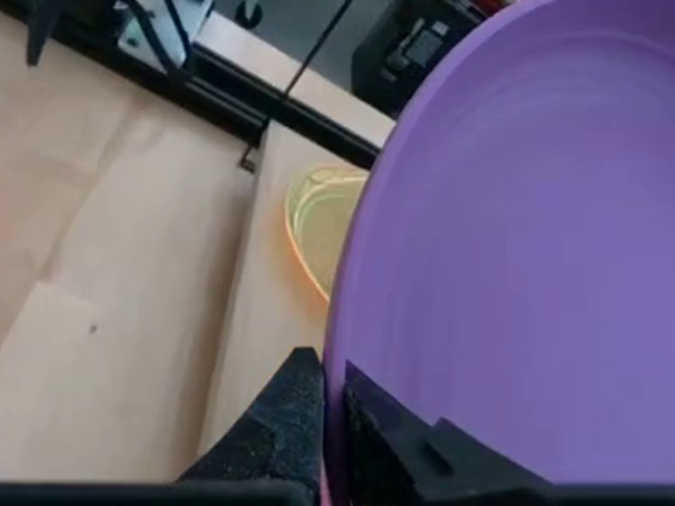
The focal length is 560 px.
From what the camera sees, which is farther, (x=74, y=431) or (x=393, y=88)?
(x=393, y=88)

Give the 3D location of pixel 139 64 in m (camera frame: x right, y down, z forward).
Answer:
(-0.150, -0.143, 0.406)

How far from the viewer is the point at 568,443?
14.8cm

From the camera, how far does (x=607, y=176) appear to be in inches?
6.30

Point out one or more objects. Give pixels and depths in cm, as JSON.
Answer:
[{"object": "purple plate", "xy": [569, 238], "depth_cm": 15.4}, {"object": "orange plate", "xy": [322, 219], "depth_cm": 36.0}]

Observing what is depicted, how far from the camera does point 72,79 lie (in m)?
0.377

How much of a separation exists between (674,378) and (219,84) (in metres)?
0.382

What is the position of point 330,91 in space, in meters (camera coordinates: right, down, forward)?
(-0.009, -0.169, 0.590)

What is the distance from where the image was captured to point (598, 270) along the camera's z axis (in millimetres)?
158

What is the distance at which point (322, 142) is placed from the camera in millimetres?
504

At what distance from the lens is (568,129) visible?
0.501ft

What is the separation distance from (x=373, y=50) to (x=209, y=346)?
8.690 ft

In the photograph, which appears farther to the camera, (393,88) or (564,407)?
(393,88)

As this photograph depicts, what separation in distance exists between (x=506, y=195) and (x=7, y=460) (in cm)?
21.7

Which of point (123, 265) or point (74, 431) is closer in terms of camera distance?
point (74, 431)

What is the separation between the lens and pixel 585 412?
152mm

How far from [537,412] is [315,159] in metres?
0.289

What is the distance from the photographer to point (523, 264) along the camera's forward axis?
14.8cm
